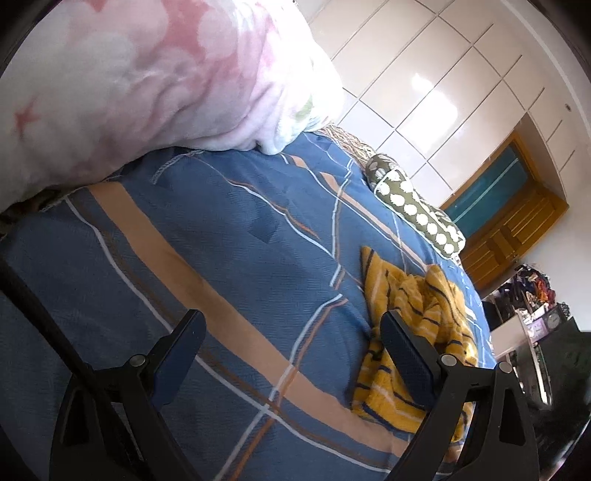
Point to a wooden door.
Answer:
(506,222)

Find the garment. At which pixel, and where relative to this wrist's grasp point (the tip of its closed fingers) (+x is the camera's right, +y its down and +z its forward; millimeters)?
[417, 307], offset (158, 42, 120)

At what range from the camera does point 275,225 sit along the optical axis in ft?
0.738

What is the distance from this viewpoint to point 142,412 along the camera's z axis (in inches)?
1.53

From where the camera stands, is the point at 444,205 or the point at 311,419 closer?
the point at 311,419

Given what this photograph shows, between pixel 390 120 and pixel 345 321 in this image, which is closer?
pixel 345 321

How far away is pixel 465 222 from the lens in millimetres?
2651

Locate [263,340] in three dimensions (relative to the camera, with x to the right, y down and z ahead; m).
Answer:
(-0.022, 0.067, 0.153)

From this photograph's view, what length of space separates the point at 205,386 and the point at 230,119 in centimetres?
22.9

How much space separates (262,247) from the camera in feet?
0.650

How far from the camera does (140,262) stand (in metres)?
0.129

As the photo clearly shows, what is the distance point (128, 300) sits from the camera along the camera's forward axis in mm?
109

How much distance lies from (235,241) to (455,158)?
2332 millimetres

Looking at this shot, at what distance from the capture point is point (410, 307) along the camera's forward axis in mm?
249

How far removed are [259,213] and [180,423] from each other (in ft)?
0.629

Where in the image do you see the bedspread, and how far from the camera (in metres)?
[207, 237], 0.175 metres

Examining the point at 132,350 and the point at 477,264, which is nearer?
the point at 132,350

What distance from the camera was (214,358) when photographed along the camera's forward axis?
120 millimetres

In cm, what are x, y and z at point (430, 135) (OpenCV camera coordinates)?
(125.5, -102.5, 163.0)

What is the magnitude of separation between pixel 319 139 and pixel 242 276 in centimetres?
55.1
